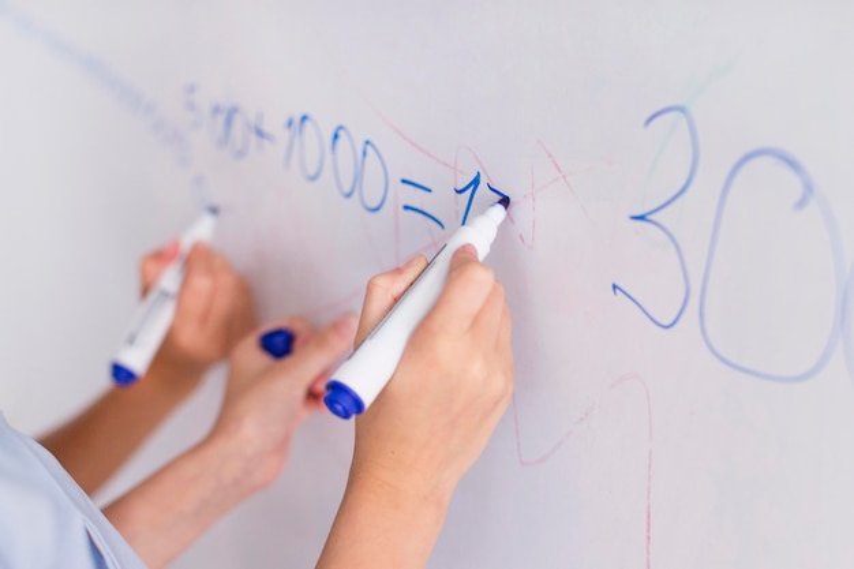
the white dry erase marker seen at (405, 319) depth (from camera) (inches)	19.0
